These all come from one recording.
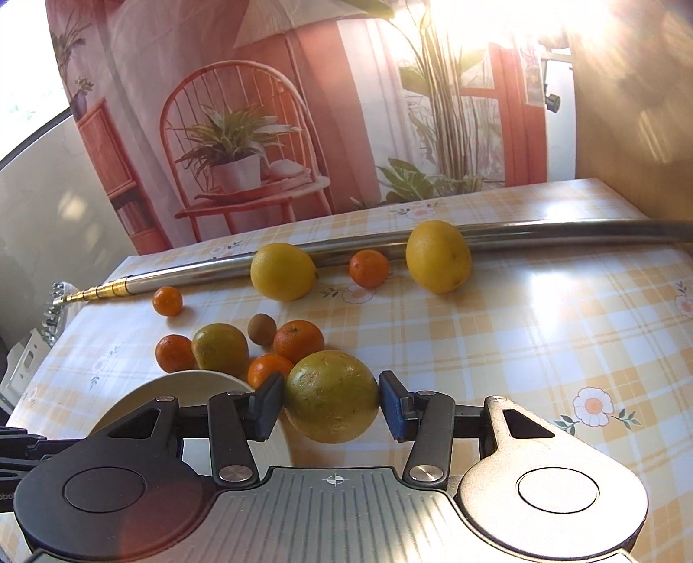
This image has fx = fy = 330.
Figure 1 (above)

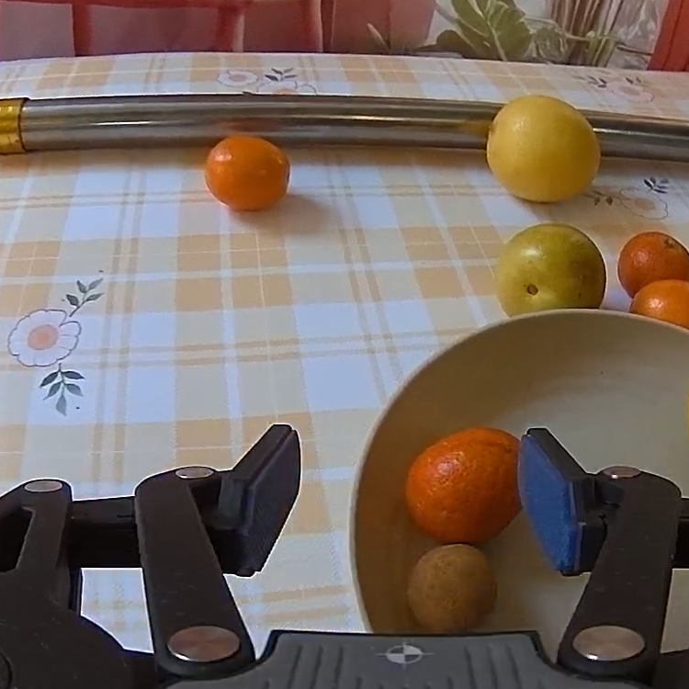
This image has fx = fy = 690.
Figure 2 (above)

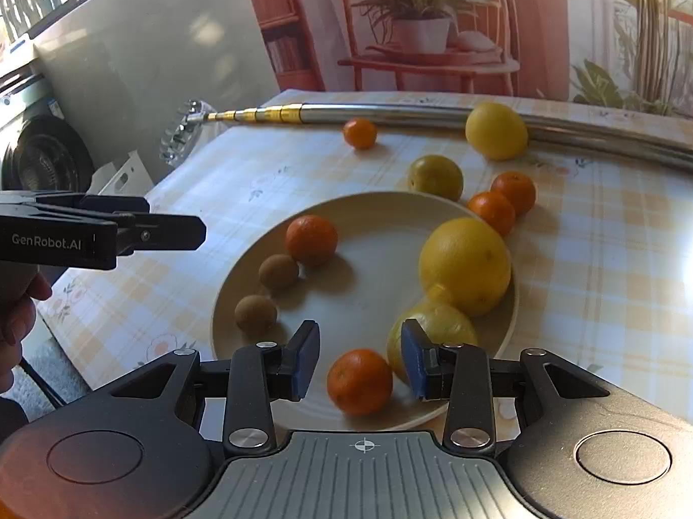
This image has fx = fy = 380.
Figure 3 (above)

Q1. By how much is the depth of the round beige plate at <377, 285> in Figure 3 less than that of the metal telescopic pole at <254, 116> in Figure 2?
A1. 9.4 centimeters.

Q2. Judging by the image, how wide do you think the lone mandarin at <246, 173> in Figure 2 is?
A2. Around 4.0 centimeters.

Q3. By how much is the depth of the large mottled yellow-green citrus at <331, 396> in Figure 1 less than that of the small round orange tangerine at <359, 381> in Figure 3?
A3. 4.8 centimeters.

